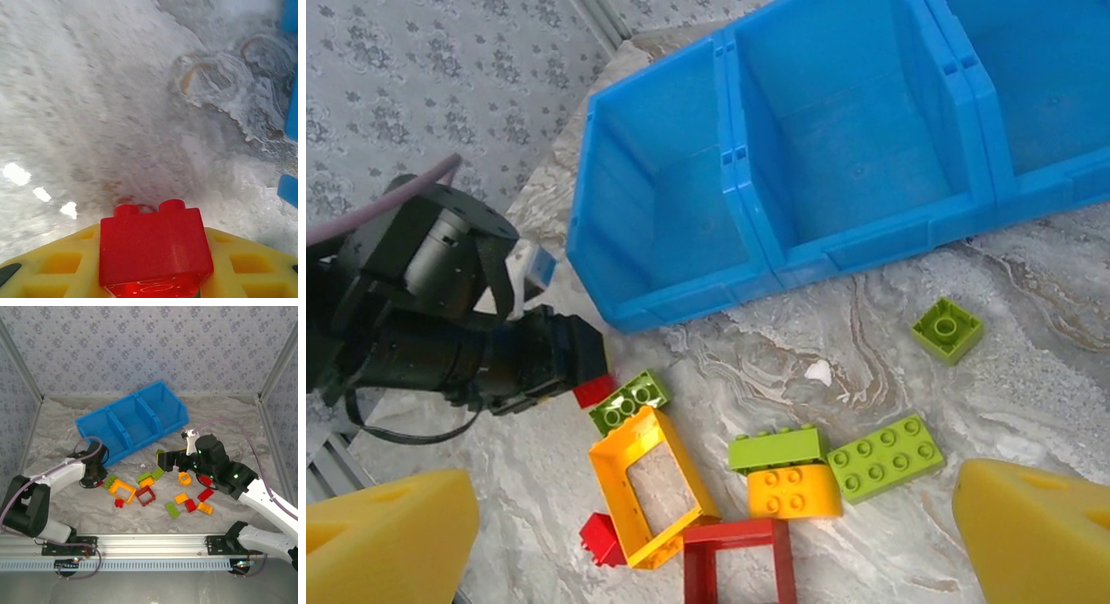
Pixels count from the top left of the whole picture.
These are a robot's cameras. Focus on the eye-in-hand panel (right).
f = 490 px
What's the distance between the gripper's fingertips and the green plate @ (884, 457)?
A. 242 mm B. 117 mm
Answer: A
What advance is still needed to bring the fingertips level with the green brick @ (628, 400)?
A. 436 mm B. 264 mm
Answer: B
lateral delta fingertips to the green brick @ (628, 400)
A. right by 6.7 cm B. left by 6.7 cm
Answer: B
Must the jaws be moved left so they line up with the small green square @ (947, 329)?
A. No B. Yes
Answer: A
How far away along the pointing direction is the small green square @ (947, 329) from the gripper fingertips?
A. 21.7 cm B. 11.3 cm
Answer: A
